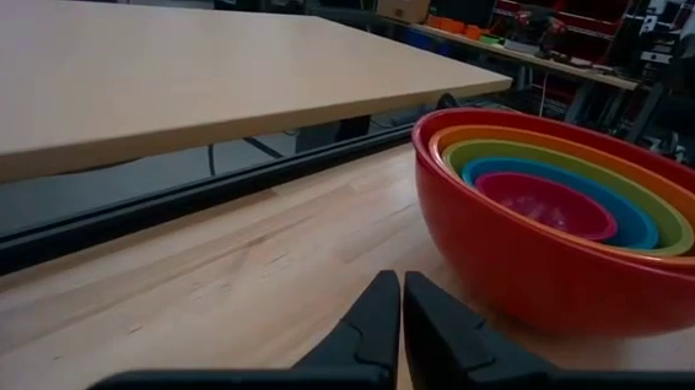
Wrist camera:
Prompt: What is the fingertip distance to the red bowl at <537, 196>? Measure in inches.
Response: about 11.9 inches

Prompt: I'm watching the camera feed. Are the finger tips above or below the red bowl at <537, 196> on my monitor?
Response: below

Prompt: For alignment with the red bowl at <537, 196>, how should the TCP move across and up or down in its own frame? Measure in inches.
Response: right 5.6 inches, then down 1.9 inches

